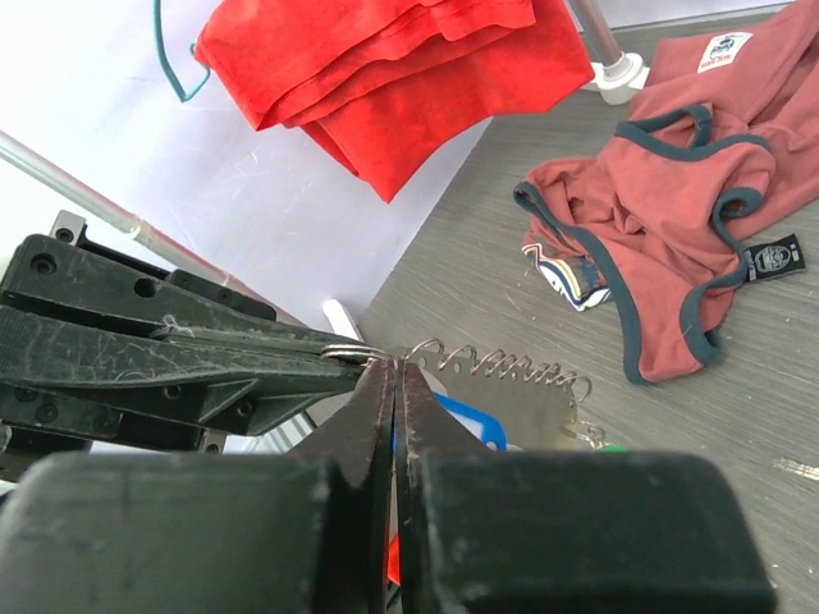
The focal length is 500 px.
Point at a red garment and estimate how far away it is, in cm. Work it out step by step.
Pixel: (465, 67)
Edges: (236, 100), (558, 100)
Size in the image = 558 - 236 = 322 px
True size ≈ 32.9 cm
Distance from the camera = focal length * true size / size in the image = 500 * 32.9 / 322 = 51.1 cm
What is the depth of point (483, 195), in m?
0.730
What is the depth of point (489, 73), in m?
0.498
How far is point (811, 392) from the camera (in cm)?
36.6
